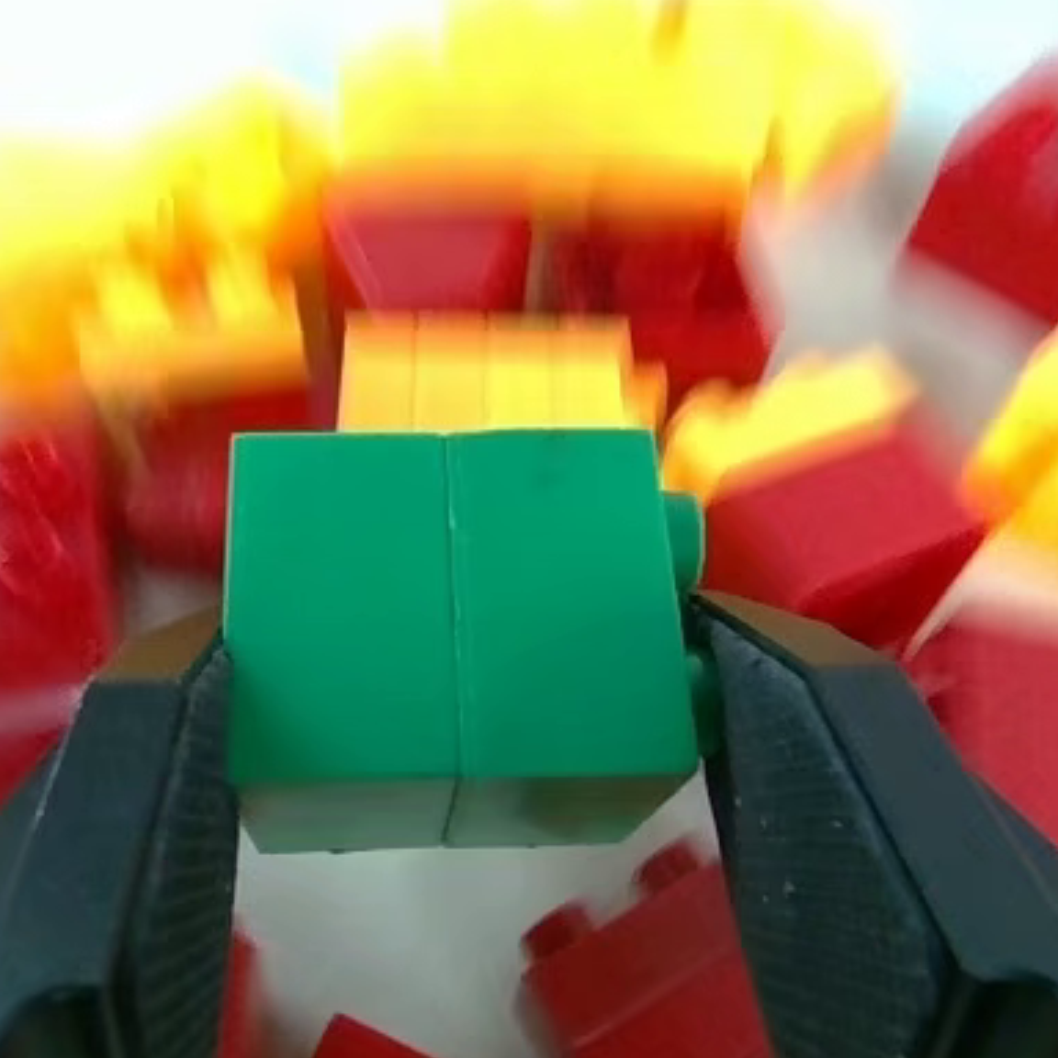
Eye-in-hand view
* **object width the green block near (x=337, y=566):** 1.8 cm.
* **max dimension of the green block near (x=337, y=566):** 3.8 cm.
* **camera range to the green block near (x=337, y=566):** 9.2 cm.
